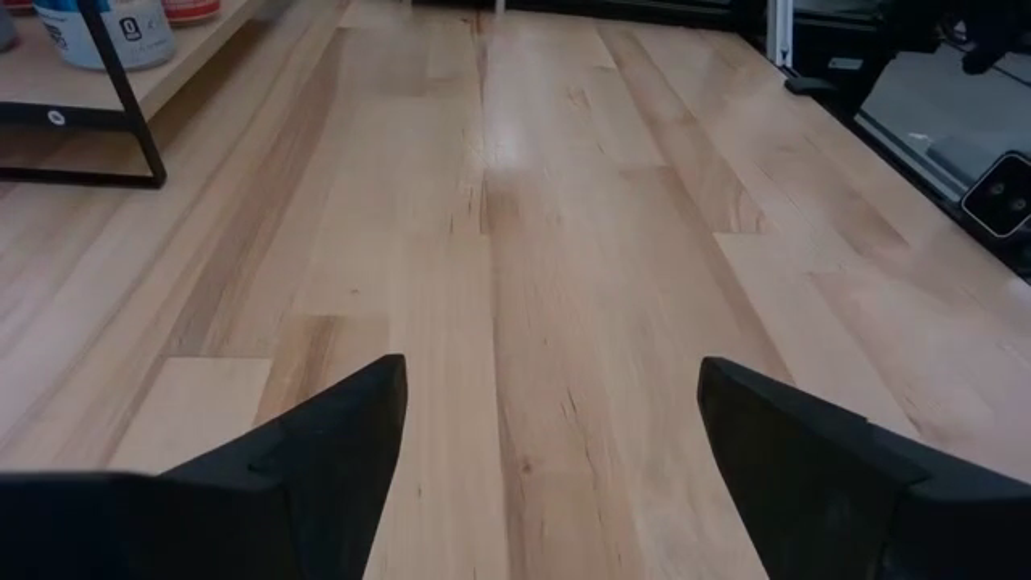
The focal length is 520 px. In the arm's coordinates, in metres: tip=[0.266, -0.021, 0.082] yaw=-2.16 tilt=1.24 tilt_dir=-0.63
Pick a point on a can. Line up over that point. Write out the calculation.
Can: pixel (70, 31)
Going straight down, the gripper lands at: (520, 574)
Gap right in the image ≈ -0.245 m
Gap up in the image ≈ 0.222 m
Image right, in the arm's axes = (cos(yaw), sin(yaw)) = (cos(-2.16), sin(-2.16)) = (-0.556, -0.831)
Image up, in the arm's axes = (-sin(yaw), cos(yaw)) = (0.831, -0.556)
Move = gap right · image right + gap up · image up = -0.245 · (-0.556, -0.831) + 0.222 · (0.831, -0.556) = (0.321, 0.080) m
New position = tip + move = (0.266, -0.021) + (0.321, 0.080) = (0.587, 0.059) m
Distance to move = √(0.321² + 0.080²) = 0.331 m
Lined up already (within 0.02 m)? 0.331 ≥ 0.02, so no
